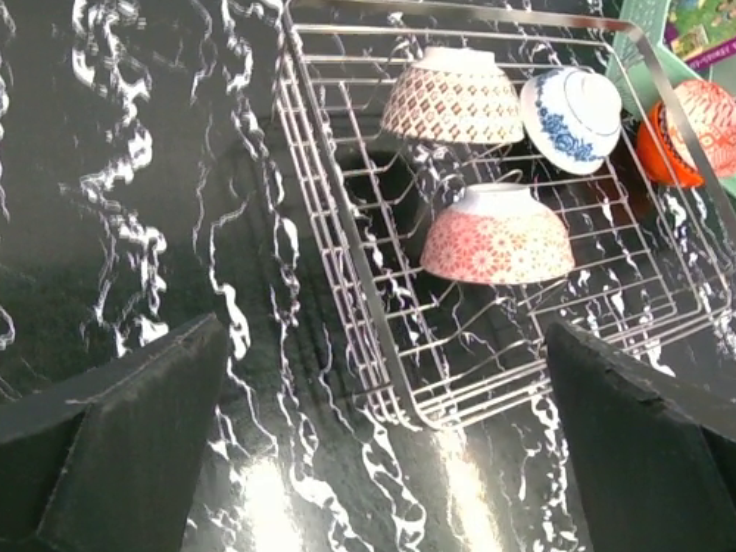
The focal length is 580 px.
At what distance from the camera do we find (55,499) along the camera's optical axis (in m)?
0.08

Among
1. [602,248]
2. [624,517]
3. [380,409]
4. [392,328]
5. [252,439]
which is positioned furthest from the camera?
[602,248]

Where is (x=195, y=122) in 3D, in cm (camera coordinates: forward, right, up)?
(44.9, -13.4, 11.9)

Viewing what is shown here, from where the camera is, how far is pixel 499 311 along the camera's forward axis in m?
0.51

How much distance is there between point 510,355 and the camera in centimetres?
50.3

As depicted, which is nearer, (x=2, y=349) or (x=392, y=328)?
(x=2, y=349)

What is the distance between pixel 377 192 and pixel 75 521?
429 mm

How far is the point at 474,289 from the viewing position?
0.51 metres

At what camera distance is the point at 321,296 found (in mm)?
446

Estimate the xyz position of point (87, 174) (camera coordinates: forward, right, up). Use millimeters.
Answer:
(402, -194, 70)

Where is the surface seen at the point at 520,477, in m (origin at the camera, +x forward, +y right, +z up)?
(0.466, 0.124, -0.164)

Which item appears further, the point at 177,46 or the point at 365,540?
the point at 177,46

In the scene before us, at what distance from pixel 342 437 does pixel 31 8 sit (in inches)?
15.29

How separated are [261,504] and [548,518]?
0.24 m

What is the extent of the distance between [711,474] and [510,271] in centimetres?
31.6

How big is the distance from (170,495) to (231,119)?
0.39 m

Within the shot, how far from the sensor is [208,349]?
0.14 meters

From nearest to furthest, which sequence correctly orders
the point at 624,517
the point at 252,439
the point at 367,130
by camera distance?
the point at 624,517 → the point at 252,439 → the point at 367,130

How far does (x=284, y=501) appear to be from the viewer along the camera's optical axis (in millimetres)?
386

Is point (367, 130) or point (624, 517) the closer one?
point (624, 517)

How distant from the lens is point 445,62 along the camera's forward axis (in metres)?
0.42

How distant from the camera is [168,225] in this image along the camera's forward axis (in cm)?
41.4

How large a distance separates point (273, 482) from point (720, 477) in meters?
0.35
